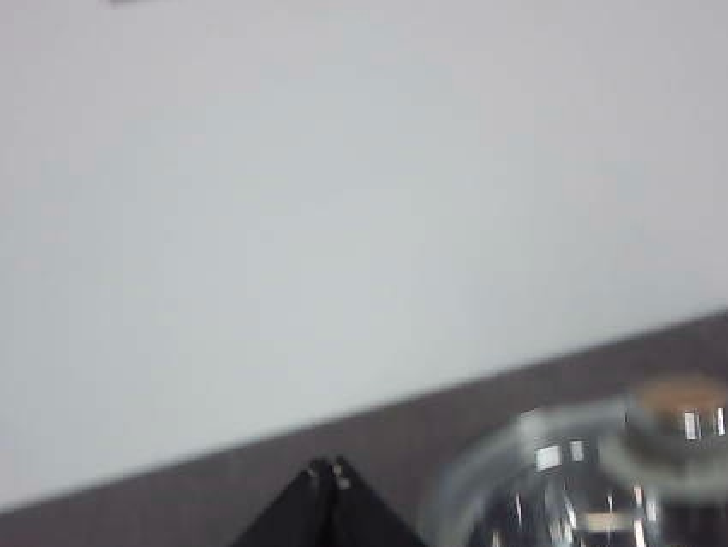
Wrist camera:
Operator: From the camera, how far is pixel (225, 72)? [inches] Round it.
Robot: Around 29 in
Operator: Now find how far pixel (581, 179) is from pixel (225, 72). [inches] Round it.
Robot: Around 16 in
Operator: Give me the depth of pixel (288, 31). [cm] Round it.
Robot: Around 75 cm
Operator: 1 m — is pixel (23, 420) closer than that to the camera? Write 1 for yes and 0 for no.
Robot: 1
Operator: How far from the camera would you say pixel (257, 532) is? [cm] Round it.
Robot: Around 10 cm
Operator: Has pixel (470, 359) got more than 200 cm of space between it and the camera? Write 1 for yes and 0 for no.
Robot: 0
